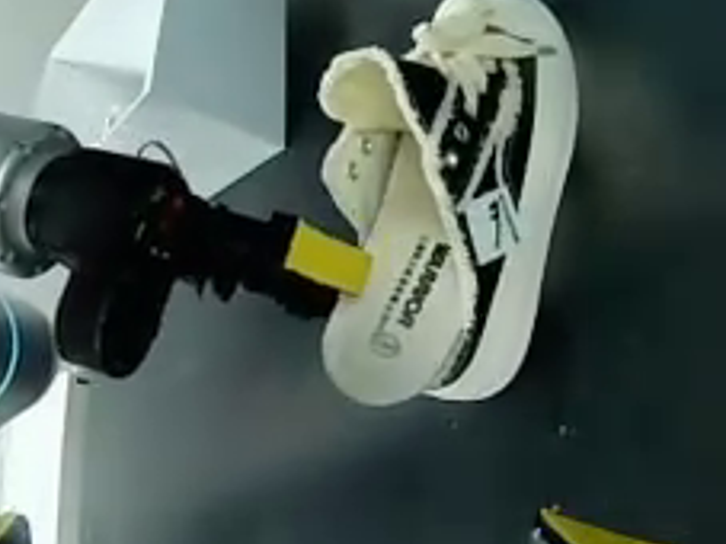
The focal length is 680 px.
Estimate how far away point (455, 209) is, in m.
0.32
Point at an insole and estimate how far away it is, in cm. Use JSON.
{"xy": [391, 337], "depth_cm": 33.6}
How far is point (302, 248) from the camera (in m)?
0.33
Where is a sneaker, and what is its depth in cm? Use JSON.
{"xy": [449, 161], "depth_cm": 31.9}
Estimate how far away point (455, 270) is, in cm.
33.2
